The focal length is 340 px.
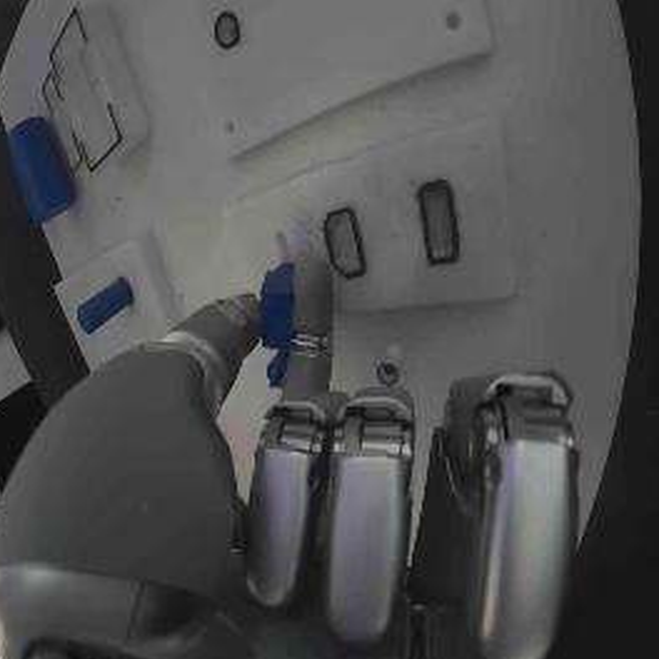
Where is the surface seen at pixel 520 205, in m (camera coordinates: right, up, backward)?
(0.067, 0.034, -0.110)

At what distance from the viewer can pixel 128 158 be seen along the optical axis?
163 mm

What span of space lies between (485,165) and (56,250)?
1.024 ft

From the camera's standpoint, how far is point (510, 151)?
0.10 m

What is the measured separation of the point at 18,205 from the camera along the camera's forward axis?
0.796ft

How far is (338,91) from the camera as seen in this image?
0.358 ft

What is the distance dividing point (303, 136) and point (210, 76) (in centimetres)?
4.3

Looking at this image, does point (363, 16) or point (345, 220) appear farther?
point (345, 220)

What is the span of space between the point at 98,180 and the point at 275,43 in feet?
0.48

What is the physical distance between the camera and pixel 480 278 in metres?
0.12

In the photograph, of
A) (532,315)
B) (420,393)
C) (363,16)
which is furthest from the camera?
(420,393)

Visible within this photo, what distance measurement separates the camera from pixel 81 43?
11.8 centimetres

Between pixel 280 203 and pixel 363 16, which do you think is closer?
pixel 363 16

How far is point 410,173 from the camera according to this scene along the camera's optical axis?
0.371ft

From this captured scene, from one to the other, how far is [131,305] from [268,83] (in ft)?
0.48

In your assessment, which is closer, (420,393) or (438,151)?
(438,151)

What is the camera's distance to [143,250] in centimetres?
17.5

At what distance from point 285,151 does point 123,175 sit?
0.357 feet

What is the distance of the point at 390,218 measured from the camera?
0.12 m

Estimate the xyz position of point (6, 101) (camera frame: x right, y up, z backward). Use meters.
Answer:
(-0.257, 0.168, -0.177)

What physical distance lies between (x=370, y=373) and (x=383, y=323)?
0.074ft

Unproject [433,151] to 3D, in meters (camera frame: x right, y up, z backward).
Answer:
(0.035, 0.046, -0.107)

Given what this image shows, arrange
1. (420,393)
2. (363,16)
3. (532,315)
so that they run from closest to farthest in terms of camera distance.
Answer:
(363,16)
(532,315)
(420,393)
